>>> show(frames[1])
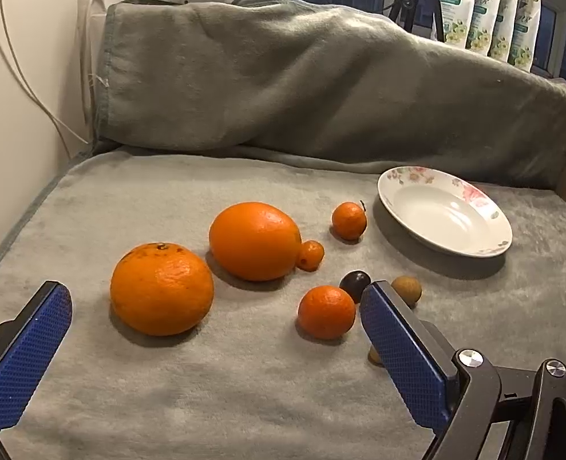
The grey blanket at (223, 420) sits 18.5 cm from the camera.
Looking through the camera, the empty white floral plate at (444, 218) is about 39.9 cm away.
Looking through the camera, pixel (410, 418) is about 19.9 cm away.
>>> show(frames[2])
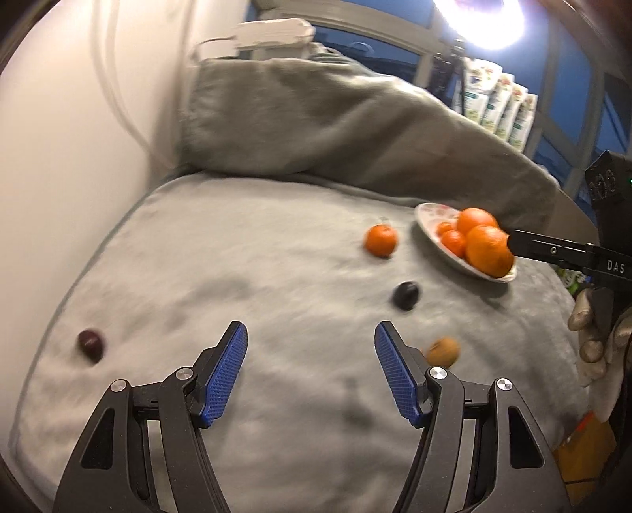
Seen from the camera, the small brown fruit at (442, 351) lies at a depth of 15.0 cm.
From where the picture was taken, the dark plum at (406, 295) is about 19.7 cm away.
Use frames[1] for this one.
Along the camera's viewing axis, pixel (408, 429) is 19.2 cm out.
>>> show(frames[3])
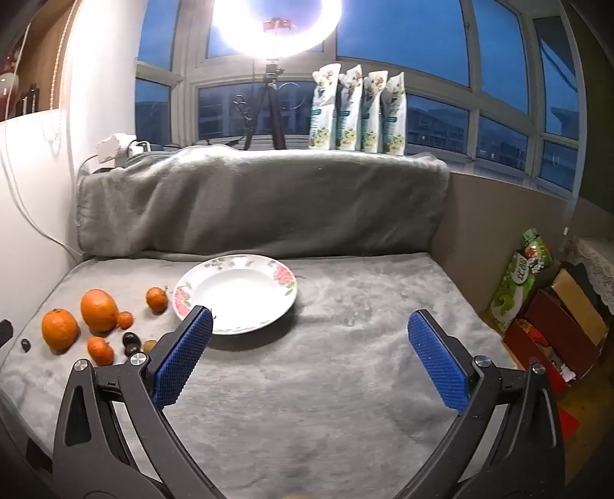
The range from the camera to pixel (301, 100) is 101.0 cm.
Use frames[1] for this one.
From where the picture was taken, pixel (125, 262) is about 21.3 cm away.
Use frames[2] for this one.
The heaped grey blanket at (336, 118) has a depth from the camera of 30.1 cm.
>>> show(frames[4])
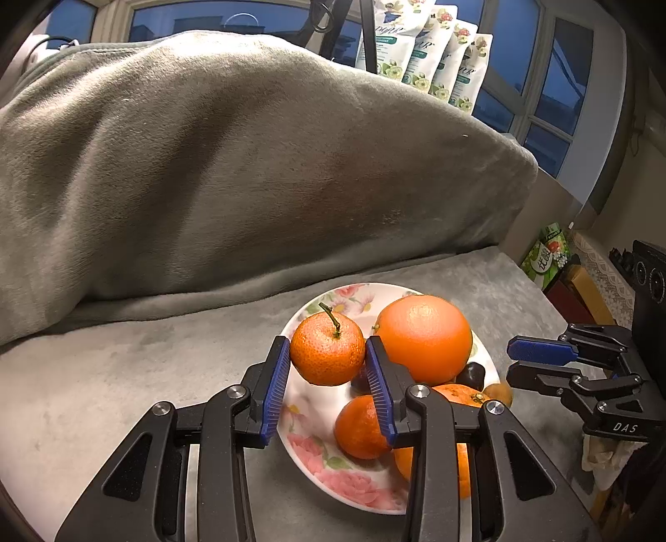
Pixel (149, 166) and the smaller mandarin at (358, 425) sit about 18.7 cm from each other.
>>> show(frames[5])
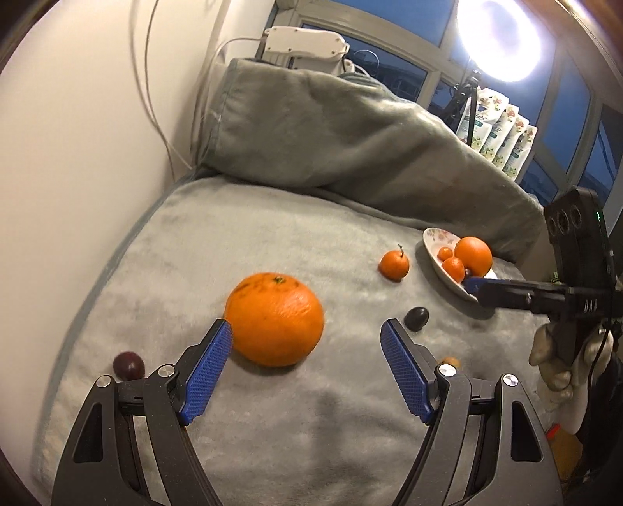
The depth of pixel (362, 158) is 33.0 cm.
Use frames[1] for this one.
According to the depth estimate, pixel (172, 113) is 40.3 cm from the camera.
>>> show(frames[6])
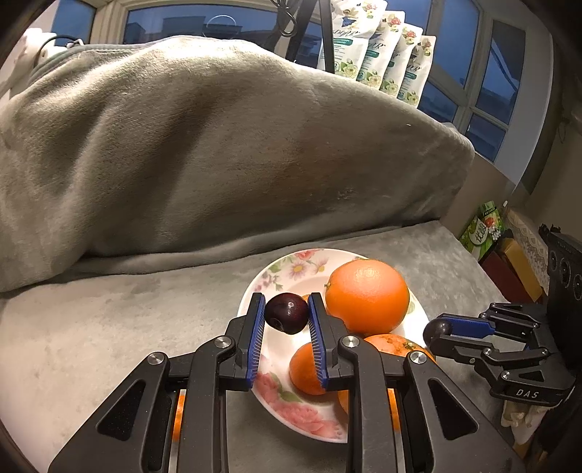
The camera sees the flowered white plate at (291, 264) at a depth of 20.4 cm.
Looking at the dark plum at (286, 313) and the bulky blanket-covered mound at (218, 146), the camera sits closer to the dark plum.
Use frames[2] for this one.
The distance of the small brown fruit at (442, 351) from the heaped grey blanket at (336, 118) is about 31.5 cm.
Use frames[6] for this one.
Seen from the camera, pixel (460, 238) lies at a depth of 61.8 cm.
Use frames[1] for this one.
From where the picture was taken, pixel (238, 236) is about 26.7 cm away.
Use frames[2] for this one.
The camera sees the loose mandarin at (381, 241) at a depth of 24.6 cm.
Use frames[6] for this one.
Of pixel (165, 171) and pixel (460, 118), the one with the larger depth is pixel (460, 118).
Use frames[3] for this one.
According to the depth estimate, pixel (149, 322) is 26.9 cm from the camera.
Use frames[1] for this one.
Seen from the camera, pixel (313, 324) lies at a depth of 23.6 cm.
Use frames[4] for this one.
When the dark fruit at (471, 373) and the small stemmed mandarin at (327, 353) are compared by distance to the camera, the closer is the small stemmed mandarin.
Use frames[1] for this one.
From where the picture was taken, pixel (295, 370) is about 22.3 cm away.
